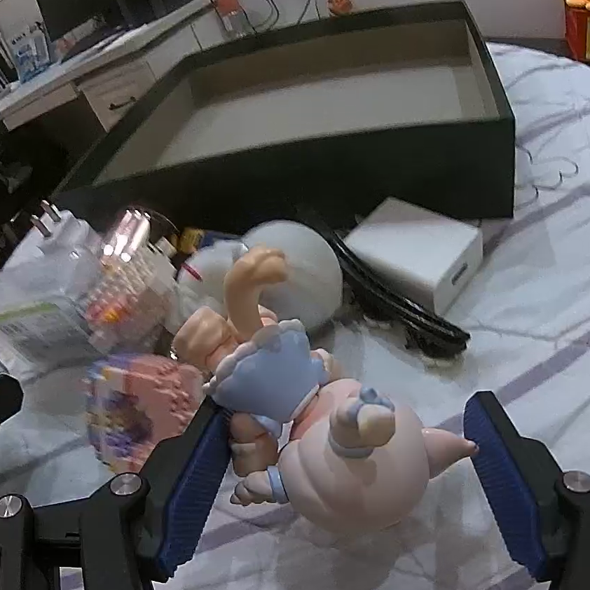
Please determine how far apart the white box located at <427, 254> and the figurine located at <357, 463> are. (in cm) 10.3
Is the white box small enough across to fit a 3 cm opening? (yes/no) No.
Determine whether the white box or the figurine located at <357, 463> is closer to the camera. figurine
